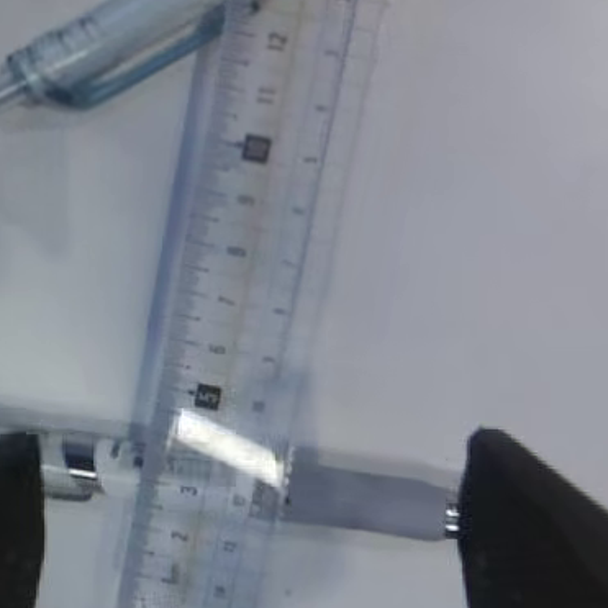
(1) How far does the ruler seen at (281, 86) lie from the point of view of this shot (centimeters)? Round it. Tell me briefly.
Solution: Maybe 15 cm.
(2) Aligning with the ruler. Lateral correction? Vertical correction (centimeters)? Round it. Tell me briefly.
Solution: 1 cm right and 5 cm up, then it's aligned.
